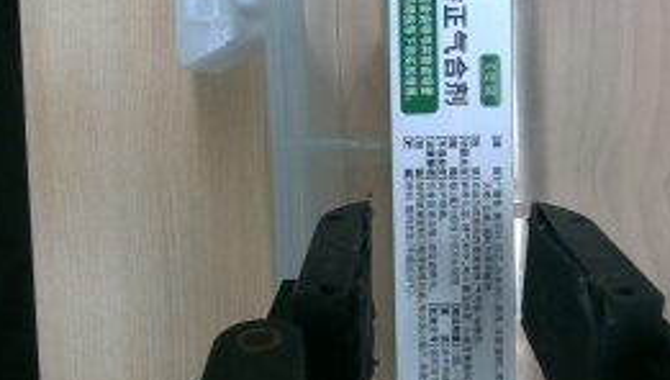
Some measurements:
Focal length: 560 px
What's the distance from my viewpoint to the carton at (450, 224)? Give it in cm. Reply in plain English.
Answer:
From the lens, the carton at (450, 224) is about 12.3 centimetres away.
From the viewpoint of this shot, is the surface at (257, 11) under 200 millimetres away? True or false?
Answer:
true
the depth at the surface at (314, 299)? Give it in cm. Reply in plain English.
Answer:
In this image, the depth of the surface at (314, 299) is roughly 7.6 centimetres.
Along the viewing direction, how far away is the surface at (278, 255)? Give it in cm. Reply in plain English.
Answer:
The z-distance from the camera to the surface at (278, 255) is 22.4 centimetres.
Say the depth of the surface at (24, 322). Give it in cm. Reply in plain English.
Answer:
The distance between the lens and the surface at (24, 322) is 23.9 centimetres.
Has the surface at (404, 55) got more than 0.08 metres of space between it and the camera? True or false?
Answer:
true
